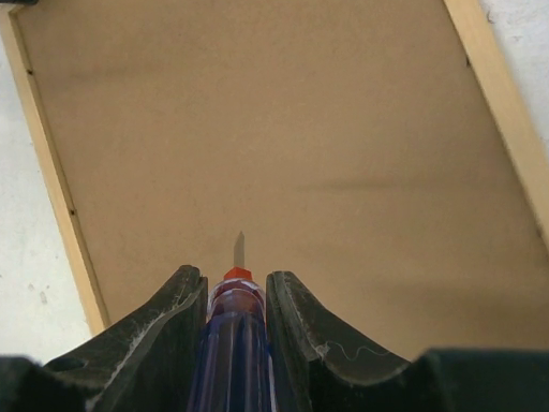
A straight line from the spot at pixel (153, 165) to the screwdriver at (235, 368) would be 270 mm long.
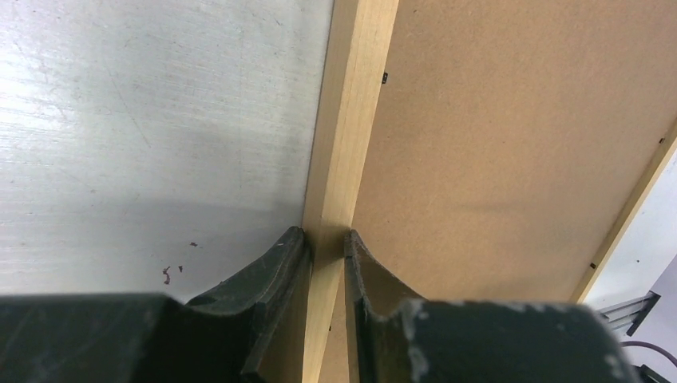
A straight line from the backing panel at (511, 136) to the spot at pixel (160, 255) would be 179 mm long.
